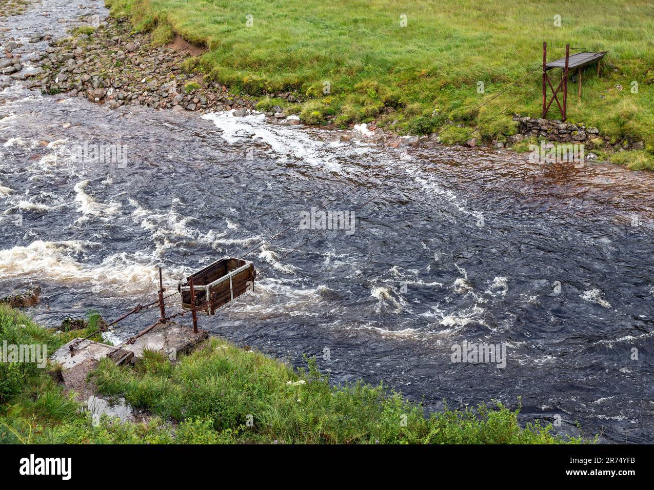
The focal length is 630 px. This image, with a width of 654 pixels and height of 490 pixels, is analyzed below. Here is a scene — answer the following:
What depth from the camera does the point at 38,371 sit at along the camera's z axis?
43.0 feet

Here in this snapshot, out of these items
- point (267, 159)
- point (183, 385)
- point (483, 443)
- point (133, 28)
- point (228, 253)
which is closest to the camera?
point (483, 443)

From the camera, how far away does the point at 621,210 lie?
22.6 metres

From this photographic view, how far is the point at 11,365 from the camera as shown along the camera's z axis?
12.3 meters

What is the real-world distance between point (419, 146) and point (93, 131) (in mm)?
16748

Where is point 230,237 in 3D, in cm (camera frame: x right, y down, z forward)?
(-343, -28, 2235)

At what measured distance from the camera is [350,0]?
45.8 metres

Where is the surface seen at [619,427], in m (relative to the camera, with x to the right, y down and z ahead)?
(6.12, 3.81, 13.18)

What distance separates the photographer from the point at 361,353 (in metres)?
16.0

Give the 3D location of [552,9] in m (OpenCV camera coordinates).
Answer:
(14.25, -14.85, 39.87)

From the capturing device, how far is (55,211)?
24.5 m

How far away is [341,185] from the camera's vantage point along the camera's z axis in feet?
85.3

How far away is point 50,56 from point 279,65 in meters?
17.2

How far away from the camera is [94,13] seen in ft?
176

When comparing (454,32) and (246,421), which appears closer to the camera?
(246,421)

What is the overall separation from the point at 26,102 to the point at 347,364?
1187 inches

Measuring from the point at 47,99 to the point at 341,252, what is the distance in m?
25.4

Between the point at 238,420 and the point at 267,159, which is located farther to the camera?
the point at 267,159

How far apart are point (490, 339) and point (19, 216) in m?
18.1

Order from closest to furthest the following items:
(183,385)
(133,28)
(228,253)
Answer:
(183,385), (228,253), (133,28)

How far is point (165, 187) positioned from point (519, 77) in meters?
18.1

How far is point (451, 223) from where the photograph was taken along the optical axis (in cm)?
2255

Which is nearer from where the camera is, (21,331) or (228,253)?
(21,331)
